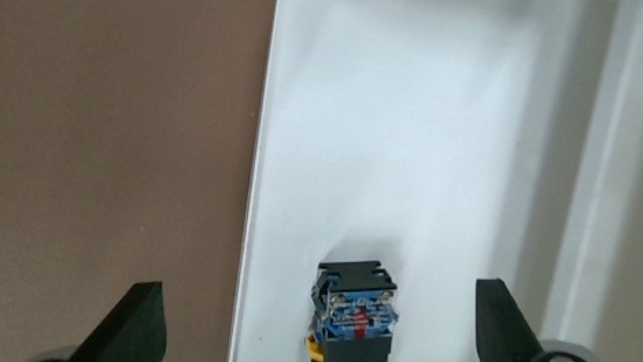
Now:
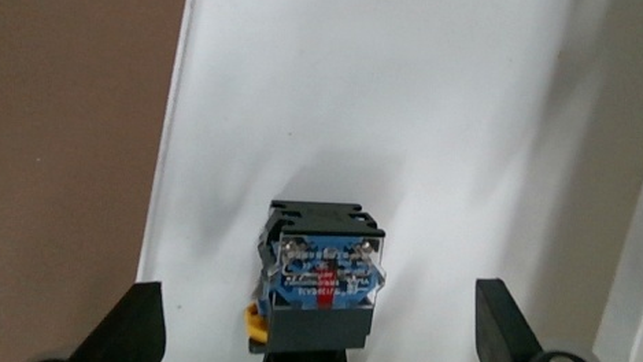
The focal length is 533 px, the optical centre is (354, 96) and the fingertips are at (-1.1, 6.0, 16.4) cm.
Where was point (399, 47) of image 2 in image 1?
[402, 153]
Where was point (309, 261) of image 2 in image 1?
[347, 308]
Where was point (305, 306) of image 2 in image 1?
[346, 337]
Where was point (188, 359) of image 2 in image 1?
out of view
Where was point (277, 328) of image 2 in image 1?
[329, 352]
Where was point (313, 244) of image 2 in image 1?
[349, 297]
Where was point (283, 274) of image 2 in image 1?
[331, 318]
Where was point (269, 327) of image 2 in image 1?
[324, 352]
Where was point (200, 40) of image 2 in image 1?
[267, 162]
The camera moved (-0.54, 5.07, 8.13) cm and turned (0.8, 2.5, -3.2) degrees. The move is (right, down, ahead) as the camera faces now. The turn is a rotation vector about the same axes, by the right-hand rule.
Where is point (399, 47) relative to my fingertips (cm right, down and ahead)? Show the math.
In image 1: (402, 153)
Lens distortion: small
With the camera's turn undone = (402, 153) rotated by (-0.8, -2.5, 3.2) degrees = (375, 162)
Disparity in y = 162 - 47 = 115 px
Pixels from centre = 162 - 96 = 66 px
Depth = (focal length × move down - pixels from centre × move ahead) / disparity = (533 × 5.07 - 66 × 8.13) / 115 = (2702.31 - 536.58) / 115 = 2165.73 / 115 = 18.8 cm
Right of the camera = (x - centre x) × depth / focal length = (399 - 354) × 18.8 / 533 = 1.6 cm
Down from the camera = (y - centre y) × depth / focal length = (47 - 96) × 18.8 / 533 = -1.7 cm
Offset = (right, down, depth) - fingertips = (1.6, -1.7, 18.8) - (-1.1, 6.0, 16.4) = (2.7, -7.7, 2.4) cm
If I closed now, would that point be between the fingertips? no
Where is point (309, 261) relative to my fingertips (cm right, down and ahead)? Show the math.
In image 1: (347, 308)
Lens distortion: small
With the camera's turn undone = (347, 308) rotated by (-0.8, -2.5, 3.2) degrees = (311, 316)
Disparity in y = 316 - 261 = 55 px
Pixels from centre = 316 - 96 = 220 px
Depth = (focal length × move down - pixels from centre × move ahead) / disparity = (533 × 5.07 - 220 × 8.13) / 55 = (2702.31 - 1788.6) / 55 = 913.71 / 55 = 16.6 cm
Right of the camera = (x - centre x) × depth / focal length = (309 - 354) × 16.6 / 533 = -1.4 cm
Down from the camera = (y - centre y) × depth / focal length = (261 - 96) × 16.6 / 533 = 5.1 cm
Offset = (right, down, depth) - fingertips = (-1.4, 5.1, 16.6) - (-1.1, 6.0, 16.4) = (-0.3, -0.9, 0.2) cm
If I closed now, would that point be between the fingertips? yes
